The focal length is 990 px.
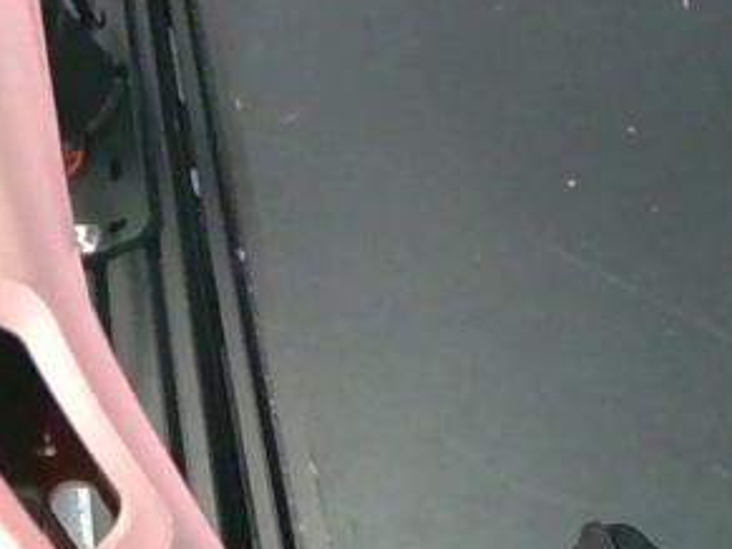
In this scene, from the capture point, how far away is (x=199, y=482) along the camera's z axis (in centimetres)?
41.0

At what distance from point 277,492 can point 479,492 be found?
0.083 m

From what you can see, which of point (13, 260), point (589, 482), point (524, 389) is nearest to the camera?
point (13, 260)

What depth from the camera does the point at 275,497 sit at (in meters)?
0.396

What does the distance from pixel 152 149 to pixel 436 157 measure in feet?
0.495

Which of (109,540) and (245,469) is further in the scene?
(245,469)

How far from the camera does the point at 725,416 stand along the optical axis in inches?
13.74

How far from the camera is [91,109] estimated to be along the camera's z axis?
495 mm

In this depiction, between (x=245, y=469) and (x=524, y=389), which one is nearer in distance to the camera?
(x=524, y=389)

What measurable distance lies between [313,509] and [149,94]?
0.243 metres

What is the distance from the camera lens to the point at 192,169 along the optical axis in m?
0.491

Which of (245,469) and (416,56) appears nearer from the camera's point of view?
(245,469)

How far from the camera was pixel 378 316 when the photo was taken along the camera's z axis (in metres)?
0.415

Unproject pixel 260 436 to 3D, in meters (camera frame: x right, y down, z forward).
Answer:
(-0.044, 0.067, 0.411)

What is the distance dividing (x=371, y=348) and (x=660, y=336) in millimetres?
115

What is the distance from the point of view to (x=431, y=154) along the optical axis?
17.42 inches

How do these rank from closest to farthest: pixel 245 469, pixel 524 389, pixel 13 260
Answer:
pixel 13 260 < pixel 524 389 < pixel 245 469

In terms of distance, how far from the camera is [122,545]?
6.5cm

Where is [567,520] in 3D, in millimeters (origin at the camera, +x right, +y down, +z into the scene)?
(71, 86, 353)

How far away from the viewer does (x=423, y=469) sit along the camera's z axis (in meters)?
0.379

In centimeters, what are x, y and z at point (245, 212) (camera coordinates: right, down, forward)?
(-5.7, -2.9, 46.5)

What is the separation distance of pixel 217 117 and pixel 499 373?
208 millimetres

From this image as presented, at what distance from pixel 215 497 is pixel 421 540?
90 millimetres
